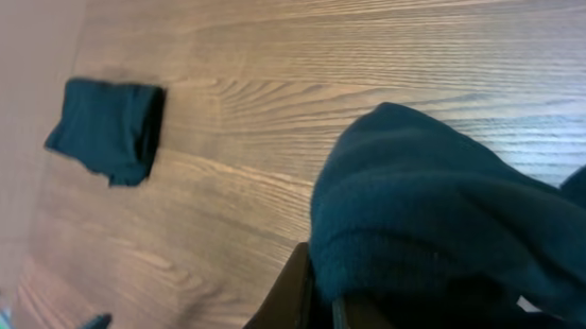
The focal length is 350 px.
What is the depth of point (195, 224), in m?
0.499
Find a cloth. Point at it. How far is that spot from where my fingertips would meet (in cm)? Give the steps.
Where the fingertips would meet: pixel (319, 262), depth: about 9.5 cm
Cloth: pixel (105, 133), depth: about 55.9 cm
Ahead = object depth - fingertip depth = 55.9 - 9.5 = 46.4 cm
Right of the fingertips: about -35.2 cm
Down from the fingertips: about -4.0 cm
Total distance = sqrt(ahead^2 + right^2 + down^2) = sqrt(46.4^2 + (-35.2)^2 + (-4.0)^2) = 58.4 cm
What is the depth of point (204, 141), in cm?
51.8
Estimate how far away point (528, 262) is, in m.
0.207
